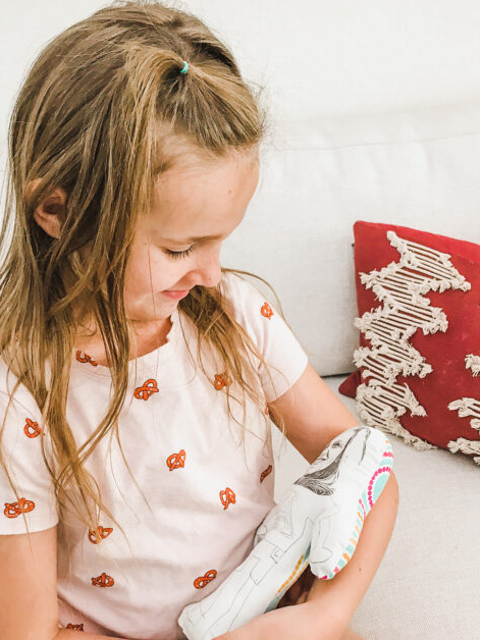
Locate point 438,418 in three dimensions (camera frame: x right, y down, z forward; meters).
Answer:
(0.28, 0.14, 1.23)

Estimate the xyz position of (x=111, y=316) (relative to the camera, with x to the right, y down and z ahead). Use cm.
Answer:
(-11, 0, 76)

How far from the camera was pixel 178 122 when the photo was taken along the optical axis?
69 centimetres

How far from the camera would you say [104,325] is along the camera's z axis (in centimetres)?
77

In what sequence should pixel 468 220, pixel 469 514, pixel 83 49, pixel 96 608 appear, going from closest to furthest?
pixel 83 49 → pixel 96 608 → pixel 469 514 → pixel 468 220

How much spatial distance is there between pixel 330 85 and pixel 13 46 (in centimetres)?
56

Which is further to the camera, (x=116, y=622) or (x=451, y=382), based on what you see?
(x=451, y=382)

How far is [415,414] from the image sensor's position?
125 centimetres

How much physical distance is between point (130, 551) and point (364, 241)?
65 centimetres

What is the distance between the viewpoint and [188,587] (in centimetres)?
86

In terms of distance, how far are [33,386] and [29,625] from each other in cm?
22

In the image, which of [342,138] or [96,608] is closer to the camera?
[96,608]

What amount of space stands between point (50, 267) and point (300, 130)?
2.48ft

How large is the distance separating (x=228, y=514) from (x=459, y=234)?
0.67 meters

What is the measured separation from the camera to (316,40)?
154cm

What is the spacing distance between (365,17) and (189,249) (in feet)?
3.15

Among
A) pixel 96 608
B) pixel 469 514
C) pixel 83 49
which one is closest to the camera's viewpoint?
pixel 83 49

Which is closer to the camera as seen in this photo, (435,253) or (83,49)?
(83,49)

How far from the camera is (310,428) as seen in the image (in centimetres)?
97

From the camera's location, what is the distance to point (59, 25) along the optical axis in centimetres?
148

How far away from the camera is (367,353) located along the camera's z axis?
4.27 feet

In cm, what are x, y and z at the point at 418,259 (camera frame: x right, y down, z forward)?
(26, -9, 124)

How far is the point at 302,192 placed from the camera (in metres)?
1.34
